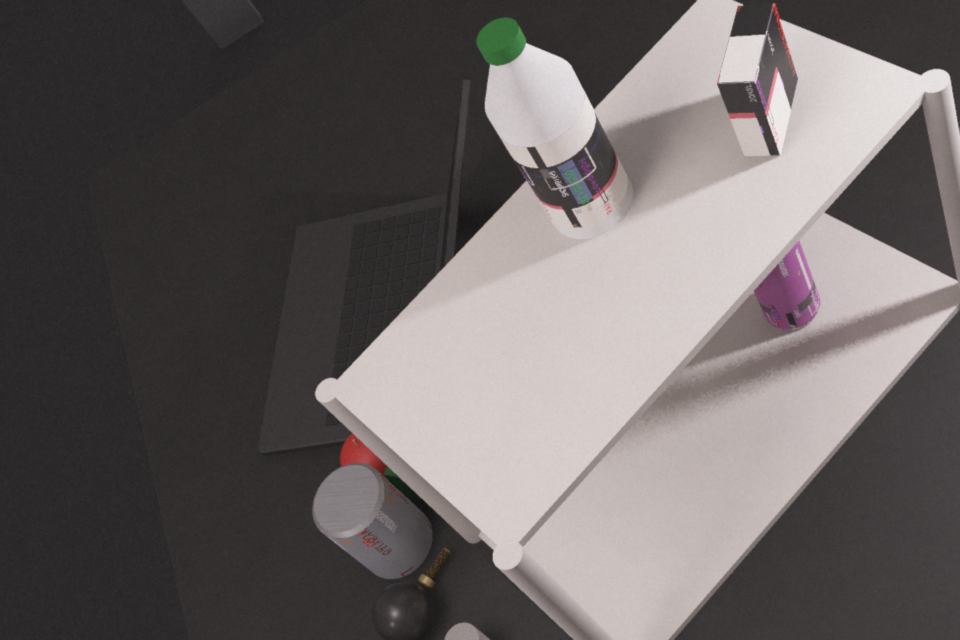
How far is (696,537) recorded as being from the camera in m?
1.089

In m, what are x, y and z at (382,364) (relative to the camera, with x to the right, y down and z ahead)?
(-0.075, 0.034, 0.965)

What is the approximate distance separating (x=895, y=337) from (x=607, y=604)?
0.346 m

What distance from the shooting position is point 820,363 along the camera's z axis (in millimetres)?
1128

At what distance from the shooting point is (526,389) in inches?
35.37

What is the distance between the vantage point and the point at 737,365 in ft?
3.811

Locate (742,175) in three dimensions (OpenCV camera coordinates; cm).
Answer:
(19.2, -10.6, 92.1)

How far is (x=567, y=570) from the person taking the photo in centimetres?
112.2

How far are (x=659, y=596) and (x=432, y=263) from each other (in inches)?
18.60

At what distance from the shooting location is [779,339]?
1.158 meters

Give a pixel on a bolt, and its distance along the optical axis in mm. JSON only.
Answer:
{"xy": [434, 569], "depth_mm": 1175}

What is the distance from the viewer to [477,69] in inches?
60.40

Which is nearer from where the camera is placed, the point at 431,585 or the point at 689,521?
the point at 689,521

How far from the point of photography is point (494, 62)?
0.824 meters

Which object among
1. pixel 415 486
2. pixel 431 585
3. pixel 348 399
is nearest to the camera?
pixel 348 399

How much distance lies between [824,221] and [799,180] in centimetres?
32.5

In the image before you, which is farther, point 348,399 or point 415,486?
point 415,486

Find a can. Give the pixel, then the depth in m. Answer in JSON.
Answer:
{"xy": [372, 521], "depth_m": 1.114}

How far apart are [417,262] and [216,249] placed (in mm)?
307
